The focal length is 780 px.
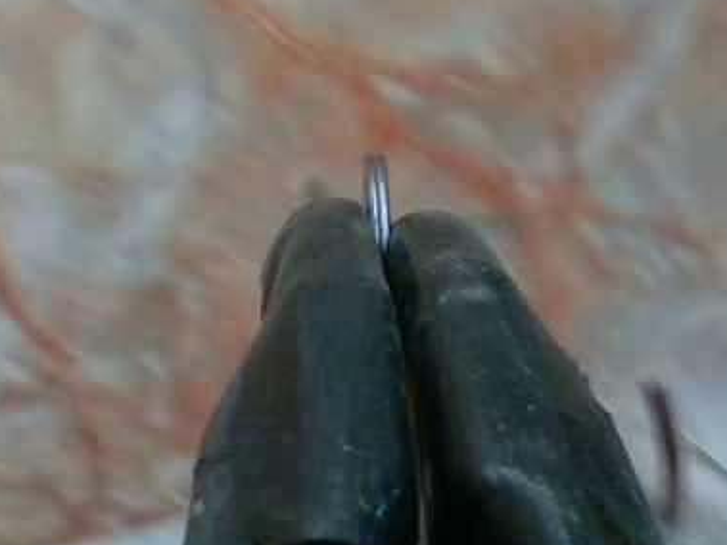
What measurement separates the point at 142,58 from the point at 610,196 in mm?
306

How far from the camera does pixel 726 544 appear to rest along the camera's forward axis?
86.7 centimetres

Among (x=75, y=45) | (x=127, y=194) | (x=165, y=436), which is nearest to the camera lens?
(x=75, y=45)

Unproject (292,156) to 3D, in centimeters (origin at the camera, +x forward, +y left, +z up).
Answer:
(41.9, 3.9, 6.3)

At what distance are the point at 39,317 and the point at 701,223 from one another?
1.453ft

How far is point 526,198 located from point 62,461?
36.1 cm

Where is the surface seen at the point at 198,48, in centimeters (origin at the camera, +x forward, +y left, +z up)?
(36.5, 7.8, 10.6)

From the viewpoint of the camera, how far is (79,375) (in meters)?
0.483

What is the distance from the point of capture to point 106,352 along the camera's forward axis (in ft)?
1.562

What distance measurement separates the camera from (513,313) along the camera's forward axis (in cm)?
6.9

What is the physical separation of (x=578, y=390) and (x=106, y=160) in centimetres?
36.3

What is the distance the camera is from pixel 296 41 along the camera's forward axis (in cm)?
37.7

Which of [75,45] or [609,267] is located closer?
[75,45]

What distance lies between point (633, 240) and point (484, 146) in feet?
0.517

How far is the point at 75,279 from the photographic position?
0.434 metres

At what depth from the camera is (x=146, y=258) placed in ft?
1.433

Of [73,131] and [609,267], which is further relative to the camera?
[609,267]

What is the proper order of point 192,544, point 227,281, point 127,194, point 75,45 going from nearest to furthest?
1. point 192,544
2. point 75,45
3. point 127,194
4. point 227,281

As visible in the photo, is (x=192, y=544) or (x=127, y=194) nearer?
(x=192, y=544)

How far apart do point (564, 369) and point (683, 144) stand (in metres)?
0.474

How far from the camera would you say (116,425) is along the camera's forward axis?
522mm

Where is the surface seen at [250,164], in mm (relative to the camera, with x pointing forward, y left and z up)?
(415, 61, 58)

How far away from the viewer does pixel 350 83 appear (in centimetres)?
40.0
